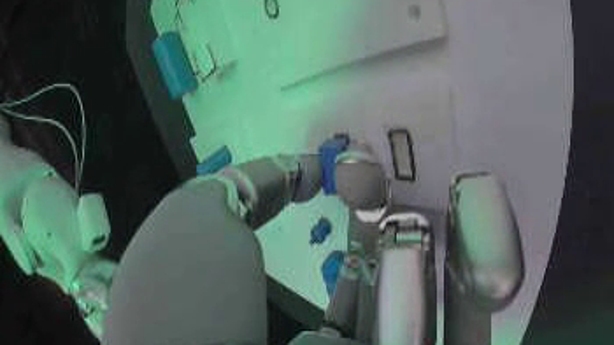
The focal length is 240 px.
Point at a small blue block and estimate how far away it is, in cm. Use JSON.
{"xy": [169, 53], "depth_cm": 21.4}
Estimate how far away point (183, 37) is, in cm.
21.4
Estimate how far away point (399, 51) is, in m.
0.097
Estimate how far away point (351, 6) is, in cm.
9.4
